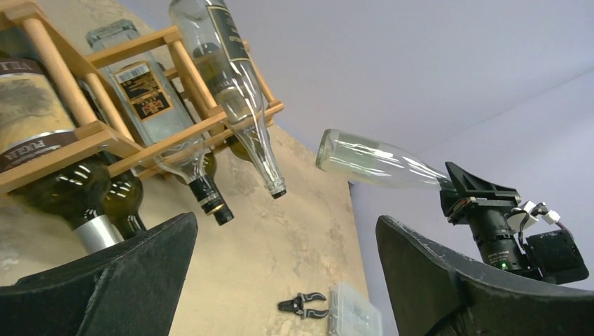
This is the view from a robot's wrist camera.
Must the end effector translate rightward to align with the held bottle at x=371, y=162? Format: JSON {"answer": true}
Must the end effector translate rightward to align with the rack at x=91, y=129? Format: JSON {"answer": false}
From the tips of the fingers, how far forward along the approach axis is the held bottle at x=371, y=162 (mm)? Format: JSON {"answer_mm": 292}
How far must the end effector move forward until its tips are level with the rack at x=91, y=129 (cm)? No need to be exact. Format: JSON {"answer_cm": 10}
